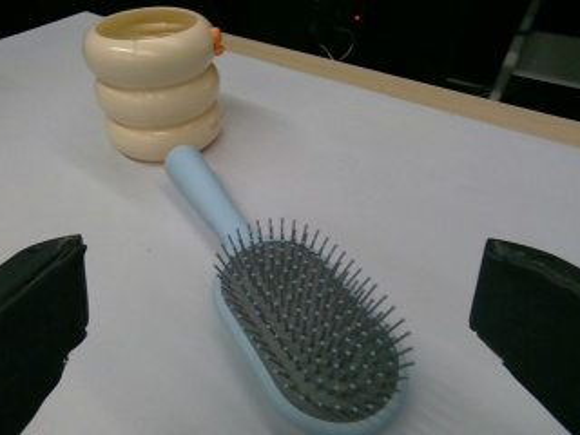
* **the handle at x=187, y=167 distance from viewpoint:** 28.4 centimetres.
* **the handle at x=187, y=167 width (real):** 2.3 centimetres.
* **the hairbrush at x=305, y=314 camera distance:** 19.3 centimetres.
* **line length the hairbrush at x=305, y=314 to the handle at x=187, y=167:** 14.2 centimetres.
